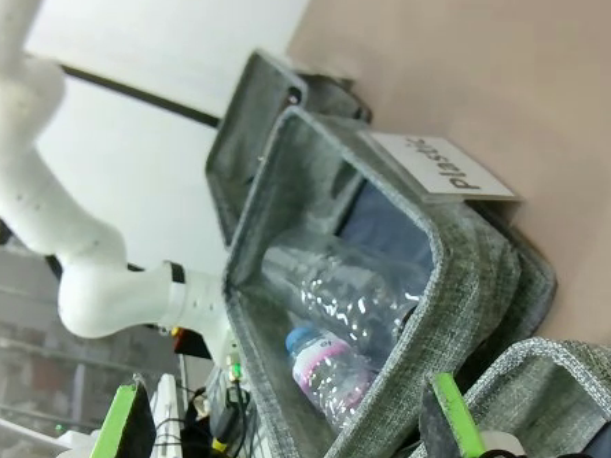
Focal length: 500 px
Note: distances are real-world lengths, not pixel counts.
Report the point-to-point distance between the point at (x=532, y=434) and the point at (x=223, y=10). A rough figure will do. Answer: 106 centimetres
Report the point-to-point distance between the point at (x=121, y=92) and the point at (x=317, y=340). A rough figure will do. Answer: 99 centimetres
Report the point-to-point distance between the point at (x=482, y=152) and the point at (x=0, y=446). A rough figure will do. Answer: 343 centimetres
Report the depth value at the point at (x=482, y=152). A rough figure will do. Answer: 38 centimetres
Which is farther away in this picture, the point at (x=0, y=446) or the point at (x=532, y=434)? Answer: the point at (x=0, y=446)
